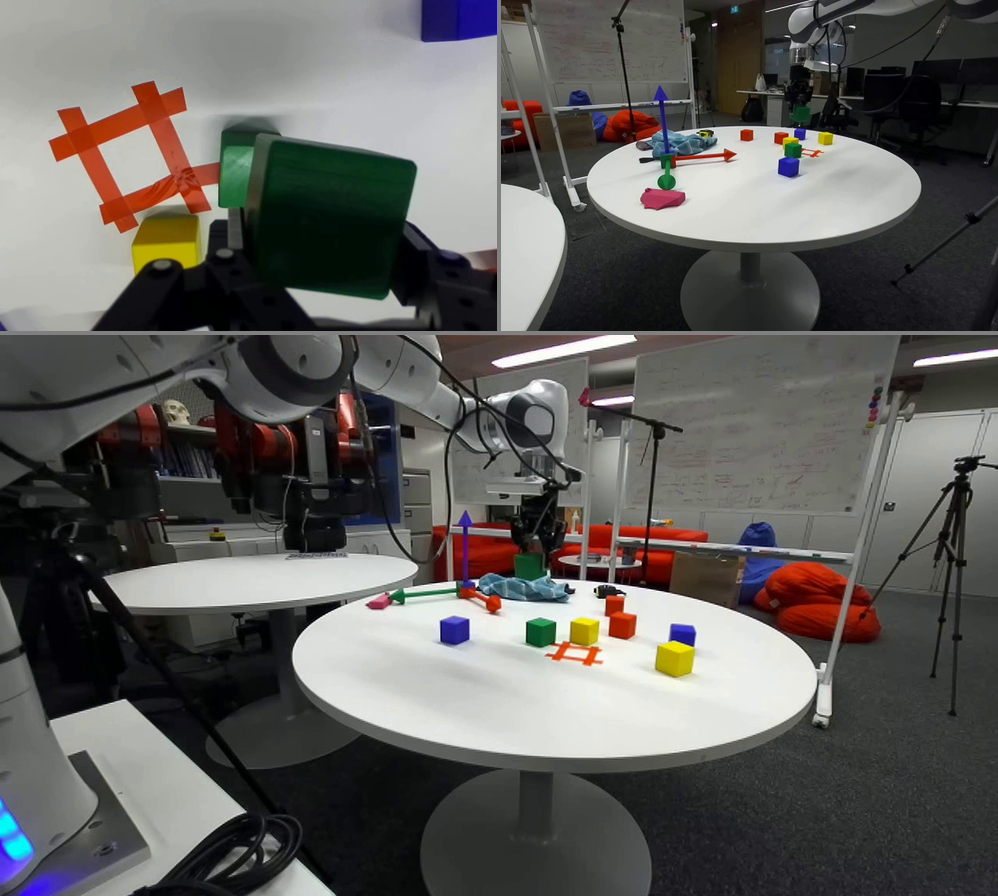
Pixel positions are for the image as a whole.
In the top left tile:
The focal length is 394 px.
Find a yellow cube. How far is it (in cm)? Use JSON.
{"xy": [167, 241], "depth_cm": 30.1}
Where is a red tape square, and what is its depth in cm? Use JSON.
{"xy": [170, 148], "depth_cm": 32.6}
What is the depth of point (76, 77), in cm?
30.6
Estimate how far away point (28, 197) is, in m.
0.334
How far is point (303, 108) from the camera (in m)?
0.319
